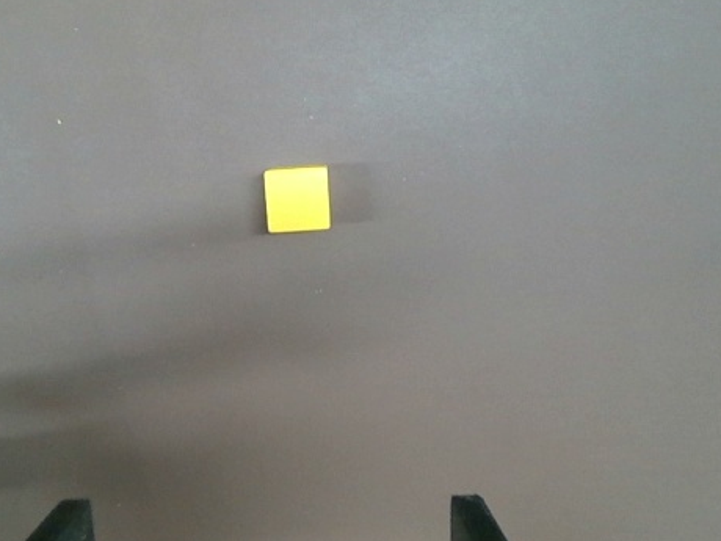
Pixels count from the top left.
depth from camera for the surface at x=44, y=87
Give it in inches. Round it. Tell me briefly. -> The depth is 20 inches.
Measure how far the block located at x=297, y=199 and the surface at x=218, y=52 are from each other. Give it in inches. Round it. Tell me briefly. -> Roughly 6 inches in a straight line.
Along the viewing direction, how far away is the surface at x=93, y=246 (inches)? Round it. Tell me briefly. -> The surface at x=93, y=246 sits about 21 inches away.
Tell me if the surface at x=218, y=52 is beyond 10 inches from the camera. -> Yes.
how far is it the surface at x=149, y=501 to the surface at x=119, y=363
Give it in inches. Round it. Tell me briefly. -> It comes to 6 inches.
